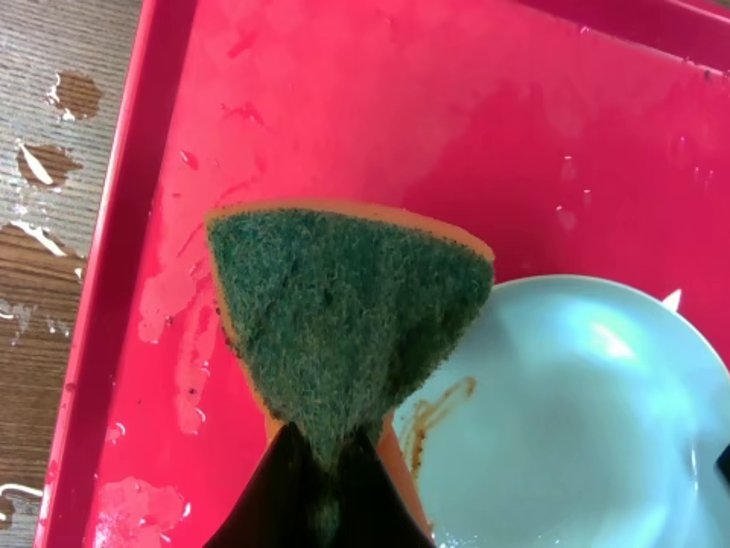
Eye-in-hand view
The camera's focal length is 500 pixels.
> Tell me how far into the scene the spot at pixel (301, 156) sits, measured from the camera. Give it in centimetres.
The spot at pixel (301, 156) is at a depth of 18.0 centimetres.
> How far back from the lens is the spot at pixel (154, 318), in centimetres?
Measured from the camera, the spot at pixel (154, 318) is 17.2 centimetres away.
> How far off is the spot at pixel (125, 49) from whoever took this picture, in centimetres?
The camera is separated from the spot at pixel (125, 49) by 16.6 centimetres.
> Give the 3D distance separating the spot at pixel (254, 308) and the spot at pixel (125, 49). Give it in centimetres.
Taking depth into account, the spot at pixel (254, 308) and the spot at pixel (125, 49) are 13.4 centimetres apart.
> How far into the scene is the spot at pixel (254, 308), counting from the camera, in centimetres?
In camera coordinates, the spot at pixel (254, 308) has a depth of 8.4 centimetres.
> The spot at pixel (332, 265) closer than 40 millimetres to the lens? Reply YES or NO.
NO
